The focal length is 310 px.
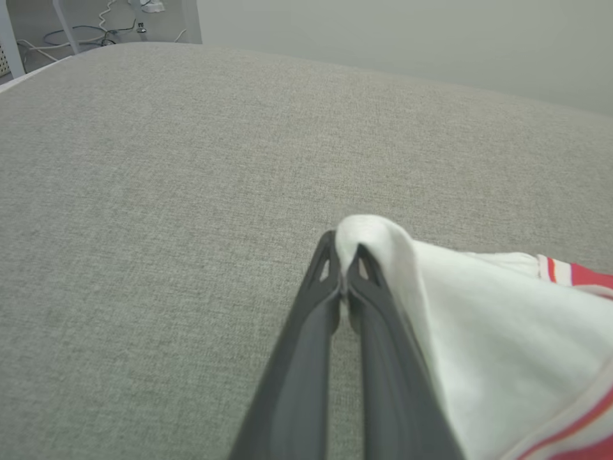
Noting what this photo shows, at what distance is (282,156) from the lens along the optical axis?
0.695ft

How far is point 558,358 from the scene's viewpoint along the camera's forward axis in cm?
8.4

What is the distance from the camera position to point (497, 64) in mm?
523

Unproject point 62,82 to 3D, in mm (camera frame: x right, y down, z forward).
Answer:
(-220, -133, 284)

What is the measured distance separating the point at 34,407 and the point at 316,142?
0.200 m

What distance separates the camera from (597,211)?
0.193 m

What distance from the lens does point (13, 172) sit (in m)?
0.196

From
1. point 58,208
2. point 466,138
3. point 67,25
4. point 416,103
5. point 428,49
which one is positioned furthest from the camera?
point 67,25

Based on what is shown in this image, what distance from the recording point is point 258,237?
0.556 ft

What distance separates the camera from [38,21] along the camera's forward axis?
4.559 ft

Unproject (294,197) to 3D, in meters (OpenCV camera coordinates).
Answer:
(-0.007, -0.020, 0.188)

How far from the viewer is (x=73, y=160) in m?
0.204

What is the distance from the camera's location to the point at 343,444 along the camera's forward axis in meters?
0.116

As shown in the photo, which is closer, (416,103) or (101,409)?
(101,409)

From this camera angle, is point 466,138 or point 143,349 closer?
point 143,349

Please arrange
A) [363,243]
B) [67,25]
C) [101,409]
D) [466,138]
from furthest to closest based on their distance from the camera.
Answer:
[67,25]
[466,138]
[101,409]
[363,243]

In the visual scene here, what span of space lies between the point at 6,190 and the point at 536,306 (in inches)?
10.55

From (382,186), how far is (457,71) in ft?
1.636

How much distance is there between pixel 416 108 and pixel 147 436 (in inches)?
11.33

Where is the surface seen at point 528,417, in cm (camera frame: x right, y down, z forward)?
(6.9, 5.8, 9.0)

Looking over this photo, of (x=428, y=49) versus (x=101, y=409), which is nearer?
(x=101, y=409)

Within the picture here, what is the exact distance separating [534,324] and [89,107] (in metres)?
0.313

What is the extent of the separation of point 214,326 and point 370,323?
0.091 m
